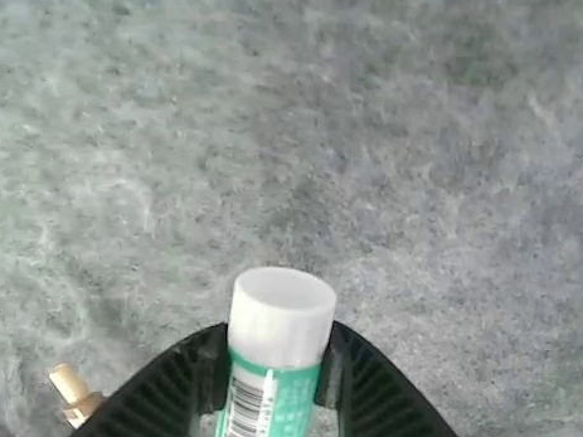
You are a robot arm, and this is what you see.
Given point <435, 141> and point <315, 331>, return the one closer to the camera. point <315, 331>
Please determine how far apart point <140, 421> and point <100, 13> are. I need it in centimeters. 10.7
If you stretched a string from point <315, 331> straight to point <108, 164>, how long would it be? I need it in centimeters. 8.2
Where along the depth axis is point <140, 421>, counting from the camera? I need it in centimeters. 9.5
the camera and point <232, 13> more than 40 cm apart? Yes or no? no
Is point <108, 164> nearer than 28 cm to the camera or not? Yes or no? yes
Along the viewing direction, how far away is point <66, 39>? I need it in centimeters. 15.5
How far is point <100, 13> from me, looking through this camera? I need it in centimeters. 15.2
